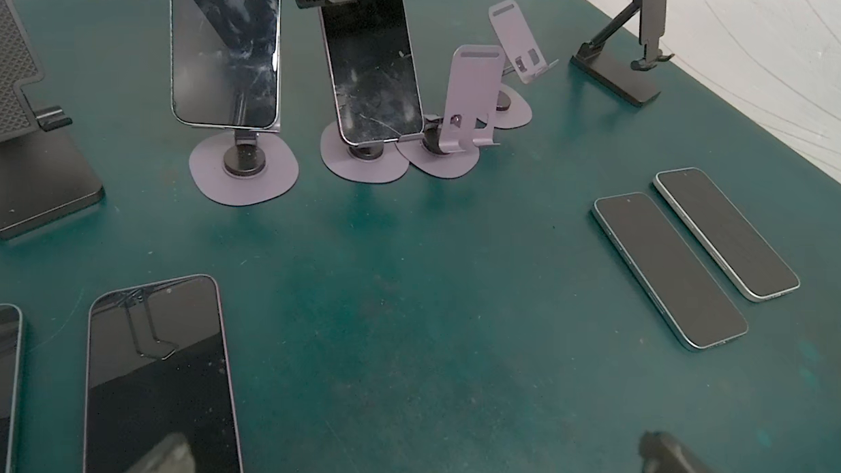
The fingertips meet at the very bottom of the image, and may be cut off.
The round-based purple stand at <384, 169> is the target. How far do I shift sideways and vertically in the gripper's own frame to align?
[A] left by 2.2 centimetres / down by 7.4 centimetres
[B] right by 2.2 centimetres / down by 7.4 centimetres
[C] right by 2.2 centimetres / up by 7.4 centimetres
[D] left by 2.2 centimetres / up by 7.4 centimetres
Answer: A
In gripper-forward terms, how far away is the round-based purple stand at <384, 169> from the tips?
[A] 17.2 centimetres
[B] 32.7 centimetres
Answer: B
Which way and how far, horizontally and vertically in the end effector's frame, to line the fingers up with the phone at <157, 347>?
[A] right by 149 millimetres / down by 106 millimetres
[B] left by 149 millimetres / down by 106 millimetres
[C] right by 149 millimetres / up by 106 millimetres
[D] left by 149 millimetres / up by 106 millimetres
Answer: B
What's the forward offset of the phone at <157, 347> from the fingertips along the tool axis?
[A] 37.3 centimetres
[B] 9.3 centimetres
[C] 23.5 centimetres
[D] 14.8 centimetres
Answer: D
